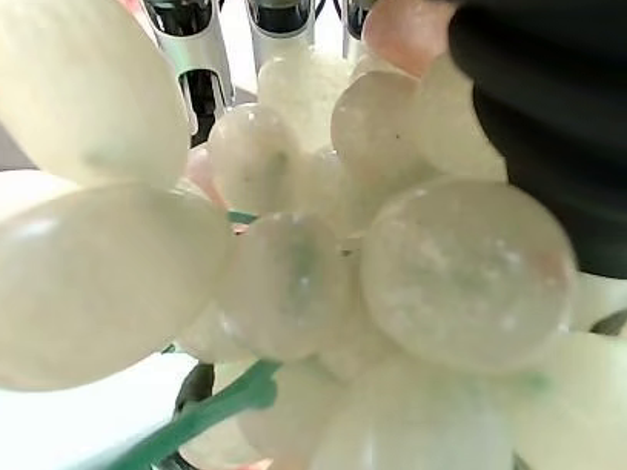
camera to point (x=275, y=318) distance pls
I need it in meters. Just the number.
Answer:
0.07
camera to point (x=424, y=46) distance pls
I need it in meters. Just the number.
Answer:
0.08
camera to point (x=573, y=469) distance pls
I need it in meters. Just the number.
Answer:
0.07
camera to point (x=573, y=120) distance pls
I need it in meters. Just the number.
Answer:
0.05
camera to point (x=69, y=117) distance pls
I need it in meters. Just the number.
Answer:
0.07
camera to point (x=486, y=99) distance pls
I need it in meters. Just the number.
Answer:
0.06
